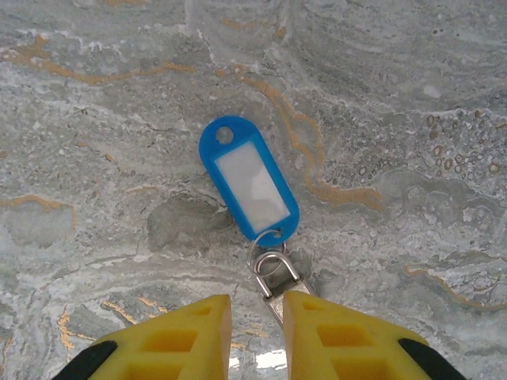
Quick question, how long is the blue key tag? I need it in metres.
0.05 m

Judging by the image, how wide do you think the blue key tag is? I need it in metres.
0.02 m

Tell me the distance from the camera to the blue key tag. I need it in metres.
0.11 m

